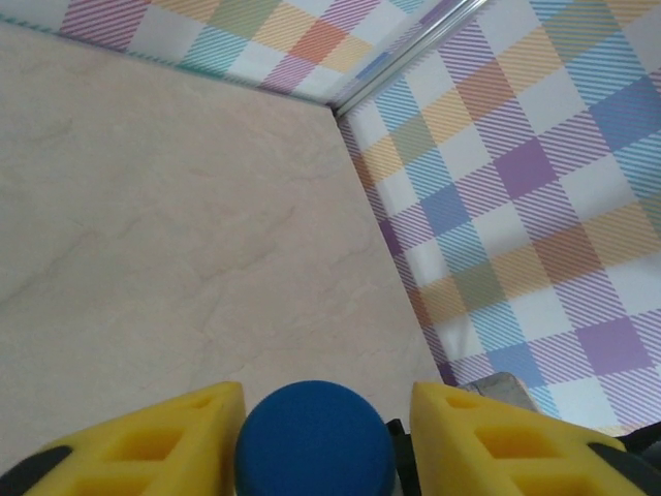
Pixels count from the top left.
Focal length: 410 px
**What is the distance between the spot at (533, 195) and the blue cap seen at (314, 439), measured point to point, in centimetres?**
79.7 centimetres.

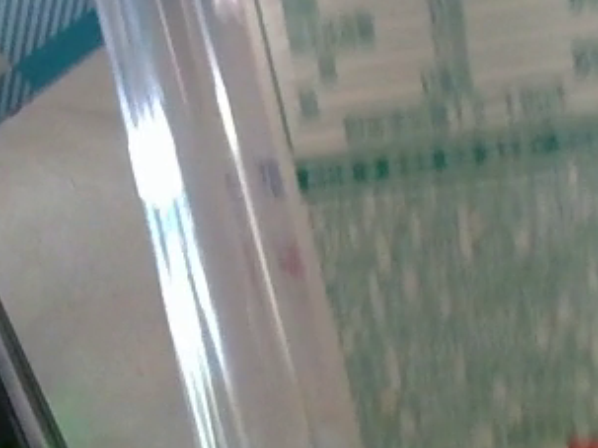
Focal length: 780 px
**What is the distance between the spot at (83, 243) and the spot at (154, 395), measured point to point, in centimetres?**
12.2 centimetres.

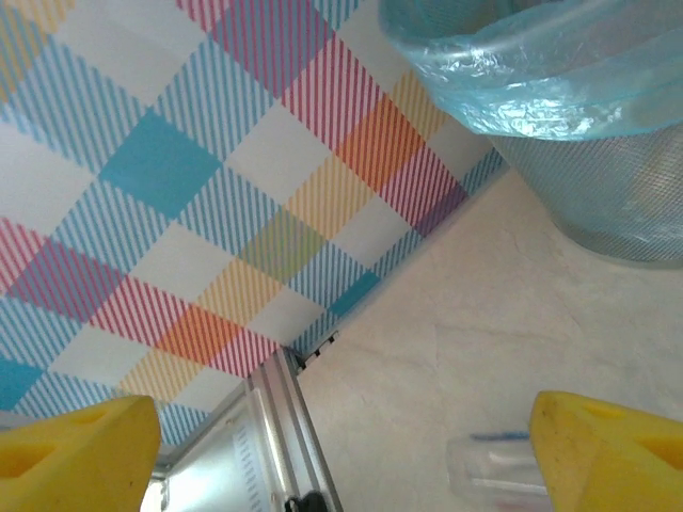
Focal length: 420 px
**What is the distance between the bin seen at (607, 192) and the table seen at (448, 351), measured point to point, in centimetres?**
22.5 centimetres.

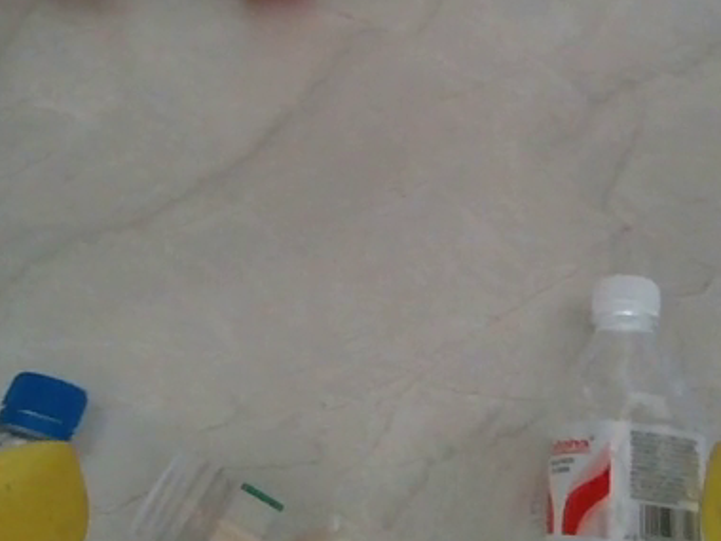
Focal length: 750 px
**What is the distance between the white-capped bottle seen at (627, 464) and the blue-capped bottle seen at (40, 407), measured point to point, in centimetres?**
23.4 centimetres.

